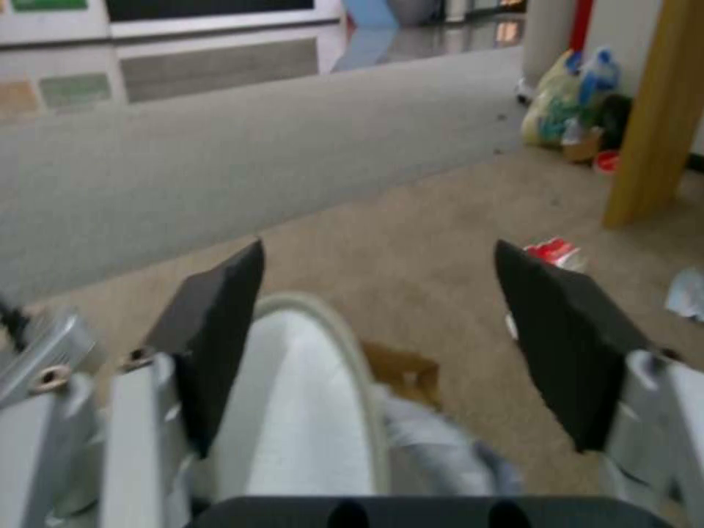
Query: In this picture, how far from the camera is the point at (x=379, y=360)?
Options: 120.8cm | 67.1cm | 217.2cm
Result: 67.1cm
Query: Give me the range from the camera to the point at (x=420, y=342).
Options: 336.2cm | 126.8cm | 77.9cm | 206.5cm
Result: 77.9cm
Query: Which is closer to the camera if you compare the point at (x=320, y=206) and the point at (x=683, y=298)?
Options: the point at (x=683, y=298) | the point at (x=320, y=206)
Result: the point at (x=683, y=298)
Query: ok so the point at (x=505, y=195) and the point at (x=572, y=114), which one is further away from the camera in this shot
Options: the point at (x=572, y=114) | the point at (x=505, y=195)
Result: the point at (x=572, y=114)
